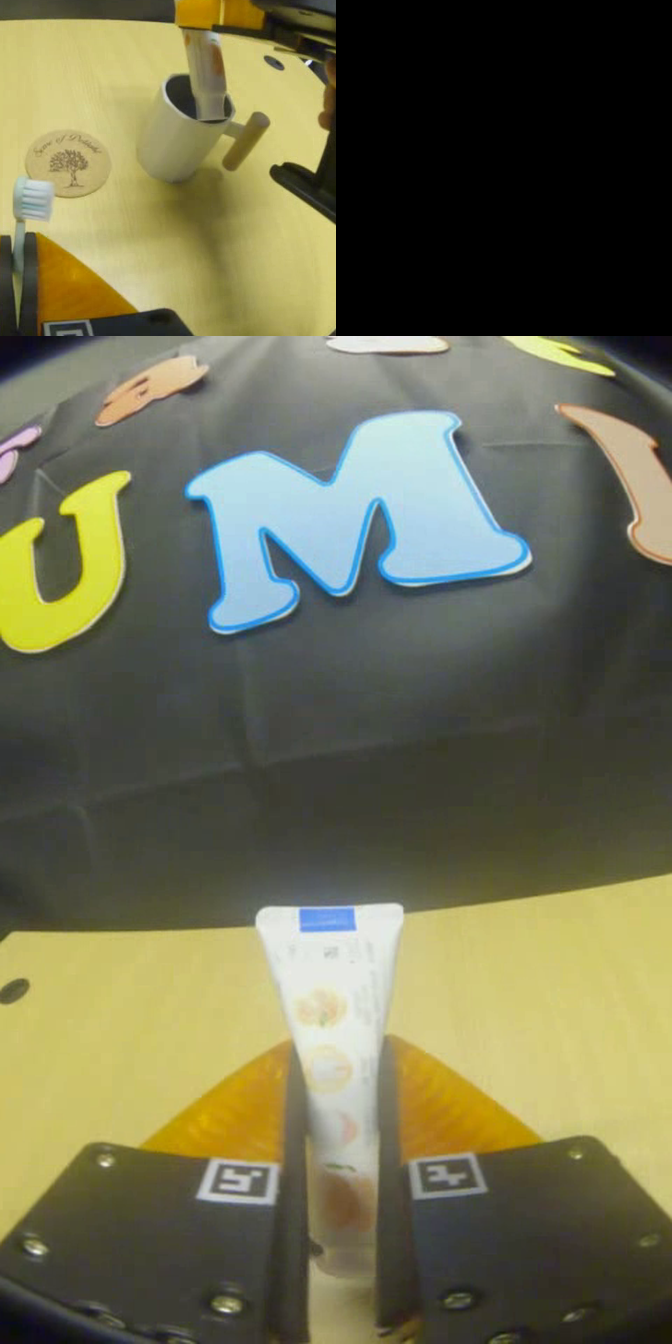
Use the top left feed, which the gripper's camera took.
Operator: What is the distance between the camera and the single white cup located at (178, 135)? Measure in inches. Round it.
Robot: 12 inches
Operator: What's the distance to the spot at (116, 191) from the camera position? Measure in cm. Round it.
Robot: 35 centimeters
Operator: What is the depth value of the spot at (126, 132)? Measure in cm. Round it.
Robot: 41 centimeters
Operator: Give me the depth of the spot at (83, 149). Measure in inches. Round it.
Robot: 14 inches
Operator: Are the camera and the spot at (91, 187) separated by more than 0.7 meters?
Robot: no
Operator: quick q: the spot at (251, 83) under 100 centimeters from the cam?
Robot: yes
